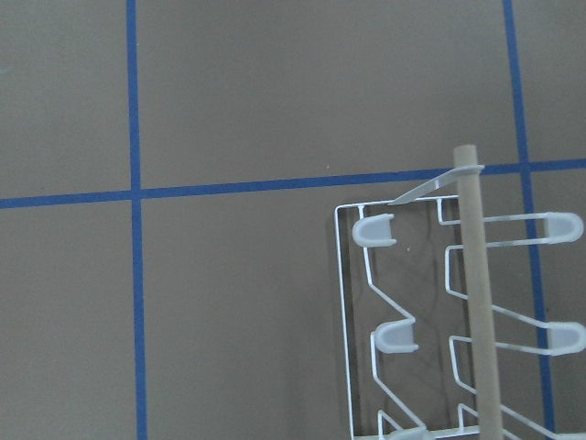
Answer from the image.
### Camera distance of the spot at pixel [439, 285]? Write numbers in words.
forty-three centimetres

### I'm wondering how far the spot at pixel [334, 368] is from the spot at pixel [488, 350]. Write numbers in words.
nineteen centimetres

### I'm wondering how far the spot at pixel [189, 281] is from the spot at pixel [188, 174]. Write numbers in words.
eleven centimetres

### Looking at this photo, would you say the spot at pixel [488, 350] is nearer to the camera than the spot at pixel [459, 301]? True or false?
true

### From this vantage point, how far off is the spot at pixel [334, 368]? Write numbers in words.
forty-two centimetres

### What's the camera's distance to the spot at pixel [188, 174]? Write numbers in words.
forty-four centimetres

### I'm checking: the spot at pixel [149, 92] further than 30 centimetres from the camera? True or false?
true

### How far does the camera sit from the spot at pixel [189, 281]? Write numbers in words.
forty-three centimetres

